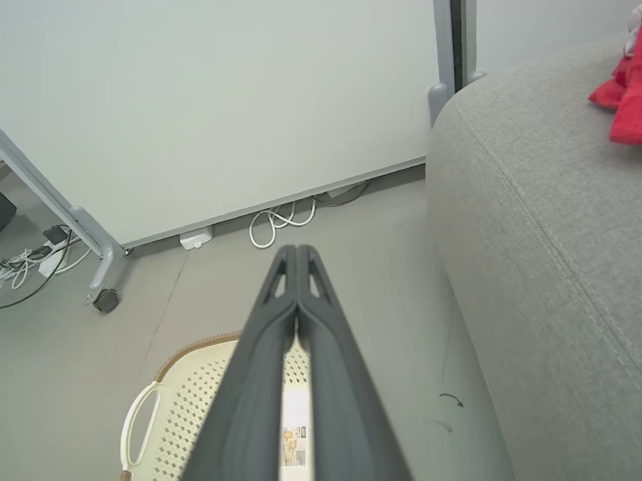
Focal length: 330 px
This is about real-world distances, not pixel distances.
A straight line from the point at (23, 216) to the point at (406, 294) would be 2.117 metres long.
Seen from the camera, the point at (87, 440) lies at a depth of 0.597 metres.
From the point at (24, 266) to the point at (87, 440) it is 0.967 metres.
Measured from the camera, the point at (487, 233) is 0.302 metres away.
The camera sees the point at (206, 361) at a depth of 0.506 metres.
